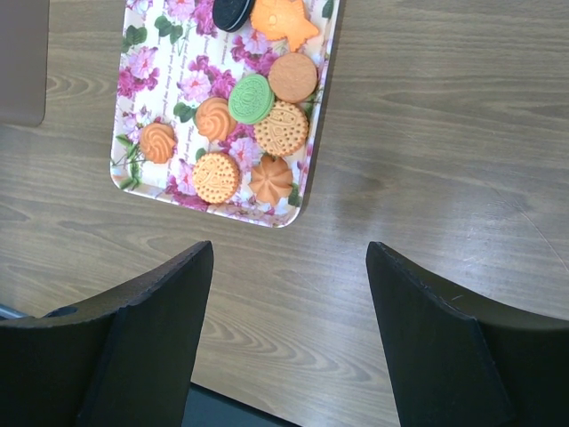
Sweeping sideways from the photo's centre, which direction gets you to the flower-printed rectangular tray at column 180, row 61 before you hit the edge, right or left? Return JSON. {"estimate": "left"}
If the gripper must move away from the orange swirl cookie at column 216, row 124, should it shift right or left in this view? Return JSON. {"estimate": "right"}
